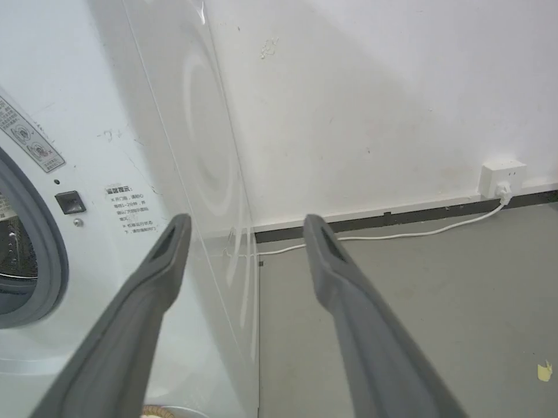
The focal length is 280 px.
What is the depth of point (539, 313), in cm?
53.9
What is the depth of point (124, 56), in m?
0.20
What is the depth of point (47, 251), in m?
0.30
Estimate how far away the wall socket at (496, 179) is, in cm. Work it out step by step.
Physical span ≈ 11.4 cm
Edges: (479, 179), (524, 179)
Span in pixels = 524 − 479 = 45 px
Distance = focal length × physical span ÷ span in pixels = 280 × 11.4 ÷ 45 = 70.9 cm
